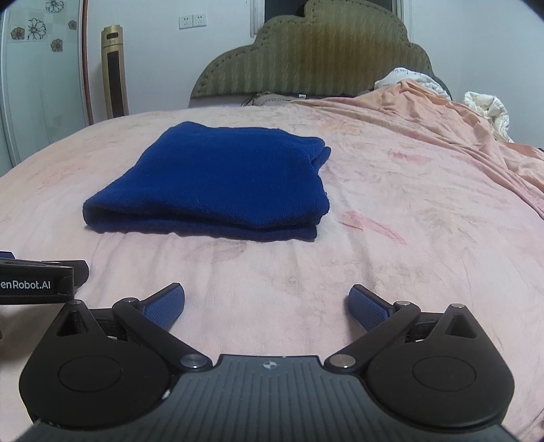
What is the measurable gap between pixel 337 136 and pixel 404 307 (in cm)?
42.4

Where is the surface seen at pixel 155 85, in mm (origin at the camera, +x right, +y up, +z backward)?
(-716, 901, -1328)

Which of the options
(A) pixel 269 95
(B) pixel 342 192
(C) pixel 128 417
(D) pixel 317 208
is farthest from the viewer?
(A) pixel 269 95

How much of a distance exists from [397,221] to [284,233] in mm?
109

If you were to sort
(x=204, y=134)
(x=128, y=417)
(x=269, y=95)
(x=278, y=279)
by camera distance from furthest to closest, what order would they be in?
1. (x=269, y=95)
2. (x=204, y=134)
3. (x=278, y=279)
4. (x=128, y=417)

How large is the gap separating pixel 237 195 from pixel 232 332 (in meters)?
0.109

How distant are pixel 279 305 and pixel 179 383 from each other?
0.098 metres

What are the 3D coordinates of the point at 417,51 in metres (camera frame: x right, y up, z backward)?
(1.171, 1.371, -1.366)

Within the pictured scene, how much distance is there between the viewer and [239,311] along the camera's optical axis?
0.136m

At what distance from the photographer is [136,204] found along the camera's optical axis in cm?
18.5

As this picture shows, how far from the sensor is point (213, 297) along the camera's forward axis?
0.145 meters

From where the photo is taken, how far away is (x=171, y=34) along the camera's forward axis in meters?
1.167

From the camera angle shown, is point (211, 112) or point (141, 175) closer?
point (141, 175)

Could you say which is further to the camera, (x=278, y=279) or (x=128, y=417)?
(x=278, y=279)

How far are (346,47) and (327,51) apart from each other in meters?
0.152

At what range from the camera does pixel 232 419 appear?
0.126 feet

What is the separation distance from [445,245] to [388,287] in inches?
3.28

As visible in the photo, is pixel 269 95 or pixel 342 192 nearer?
pixel 342 192

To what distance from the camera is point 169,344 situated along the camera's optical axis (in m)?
0.063

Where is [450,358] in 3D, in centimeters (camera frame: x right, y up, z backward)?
(4.9, -3.5, -4.8)

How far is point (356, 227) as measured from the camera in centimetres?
20.1

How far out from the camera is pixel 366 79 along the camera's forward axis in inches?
57.99

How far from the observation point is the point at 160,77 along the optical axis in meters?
1.305
